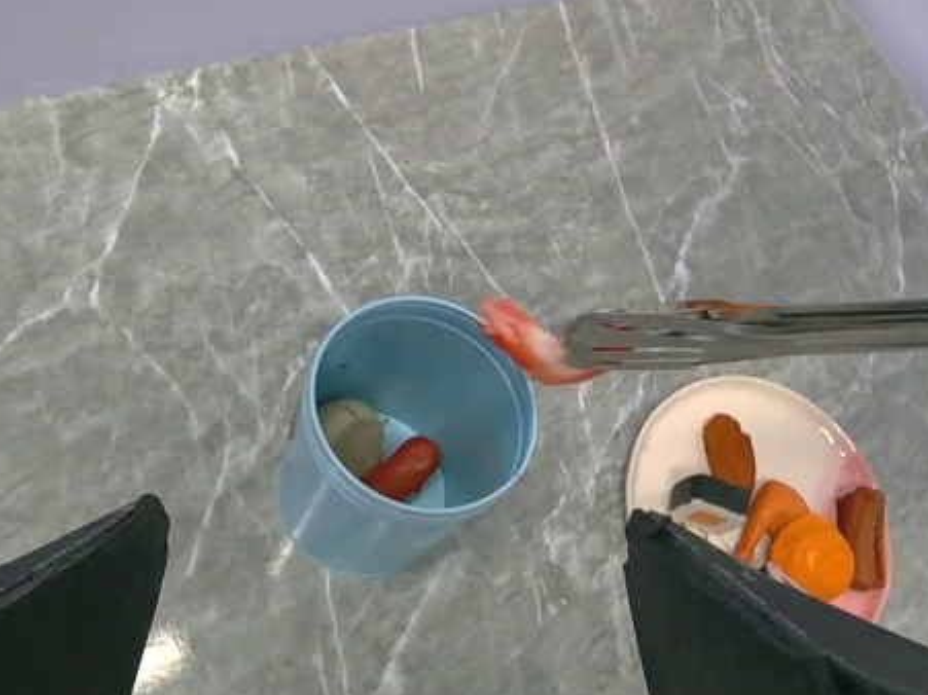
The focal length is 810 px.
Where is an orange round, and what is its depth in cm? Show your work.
Pixel: (809, 547)
Edges: (785, 526), (850, 583)
Size in the image = sqrt((850 - 785)^2 + (583 - 526)^2) = 86 px
True size ≈ 5.4 cm
Distance = focal length * true size / size in the image = 810 * 5.4 / 86 = 50.9 cm
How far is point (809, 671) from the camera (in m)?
0.08
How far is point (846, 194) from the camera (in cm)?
71.0
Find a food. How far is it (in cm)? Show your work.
Pixel: (861, 510)
Edges: (861, 488), (861, 589)
Size in the image = 589 - 488 = 101 px
True size ≈ 7.1 cm
Distance = focal length * true size / size in the image = 810 * 7.1 / 101 = 56.9 cm
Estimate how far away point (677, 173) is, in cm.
66.3
